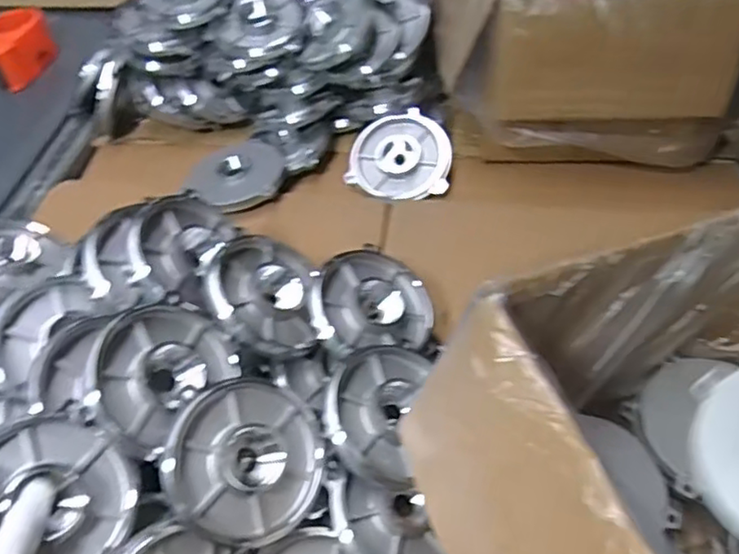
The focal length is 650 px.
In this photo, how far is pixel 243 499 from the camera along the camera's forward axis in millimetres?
453

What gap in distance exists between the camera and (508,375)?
1.166ft

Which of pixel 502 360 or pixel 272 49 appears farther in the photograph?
pixel 272 49

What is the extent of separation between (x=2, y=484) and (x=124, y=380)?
0.306 feet

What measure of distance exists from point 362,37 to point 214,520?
565 mm

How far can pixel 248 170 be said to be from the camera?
0.77 metres

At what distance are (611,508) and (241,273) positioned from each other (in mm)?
347

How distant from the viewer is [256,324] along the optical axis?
53.2cm

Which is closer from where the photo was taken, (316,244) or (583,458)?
(583,458)

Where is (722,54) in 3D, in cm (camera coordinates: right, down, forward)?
(35.7, -22.5, 66.1)

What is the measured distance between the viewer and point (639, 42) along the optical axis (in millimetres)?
656

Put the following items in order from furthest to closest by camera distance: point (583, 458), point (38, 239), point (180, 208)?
point (38, 239) > point (180, 208) > point (583, 458)

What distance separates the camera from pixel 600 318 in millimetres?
443

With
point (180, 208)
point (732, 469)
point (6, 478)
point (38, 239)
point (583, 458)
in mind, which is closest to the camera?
point (583, 458)

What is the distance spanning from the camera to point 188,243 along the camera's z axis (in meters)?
0.54

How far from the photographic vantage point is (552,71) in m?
0.68

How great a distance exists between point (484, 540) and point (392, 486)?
141 millimetres

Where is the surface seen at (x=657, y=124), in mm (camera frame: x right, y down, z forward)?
(324, -172, 736)

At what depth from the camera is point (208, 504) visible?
0.44 meters

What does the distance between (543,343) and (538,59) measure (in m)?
0.35

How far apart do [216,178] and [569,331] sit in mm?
474

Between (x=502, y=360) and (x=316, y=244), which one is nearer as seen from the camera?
(x=502, y=360)

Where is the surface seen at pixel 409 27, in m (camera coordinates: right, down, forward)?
(0.048, -0.303, 0.793)
